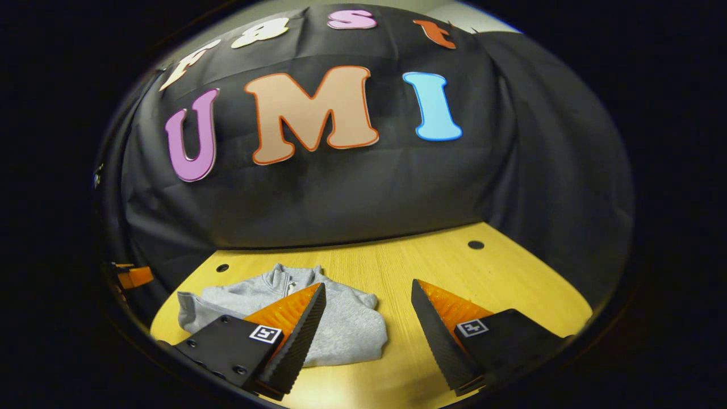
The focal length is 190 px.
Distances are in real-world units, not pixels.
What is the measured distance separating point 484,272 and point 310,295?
1.461 feet

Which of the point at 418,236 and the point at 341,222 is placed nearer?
the point at 341,222

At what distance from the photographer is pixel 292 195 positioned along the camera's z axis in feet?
1.499

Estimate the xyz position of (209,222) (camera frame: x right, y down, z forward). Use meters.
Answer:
(-0.485, 0.049, 0.422)

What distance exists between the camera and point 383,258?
0.512m

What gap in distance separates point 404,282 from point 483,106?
70.2 centimetres

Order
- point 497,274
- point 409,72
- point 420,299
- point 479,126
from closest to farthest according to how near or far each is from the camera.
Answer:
point 420,299 < point 497,274 < point 409,72 < point 479,126

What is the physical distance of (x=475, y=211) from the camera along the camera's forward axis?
1.743 ft

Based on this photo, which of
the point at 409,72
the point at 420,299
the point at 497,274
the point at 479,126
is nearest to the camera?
the point at 420,299

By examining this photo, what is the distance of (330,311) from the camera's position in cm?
28.6

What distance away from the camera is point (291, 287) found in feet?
1.274

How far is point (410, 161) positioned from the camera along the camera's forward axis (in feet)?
1.539

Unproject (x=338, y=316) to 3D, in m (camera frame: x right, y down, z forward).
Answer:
(-0.045, 0.211, 0.266)

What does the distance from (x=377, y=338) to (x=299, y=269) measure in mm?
322

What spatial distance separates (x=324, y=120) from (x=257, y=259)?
1.765 feet

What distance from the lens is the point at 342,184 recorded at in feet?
1.532

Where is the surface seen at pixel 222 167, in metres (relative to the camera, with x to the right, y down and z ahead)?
(-0.386, -0.128, 0.376)

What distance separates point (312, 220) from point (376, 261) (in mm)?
223

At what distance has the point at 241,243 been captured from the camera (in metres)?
0.482

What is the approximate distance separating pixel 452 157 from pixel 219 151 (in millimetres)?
659

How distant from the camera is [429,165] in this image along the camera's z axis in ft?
1.553

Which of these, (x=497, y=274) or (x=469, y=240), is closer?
(x=497, y=274)
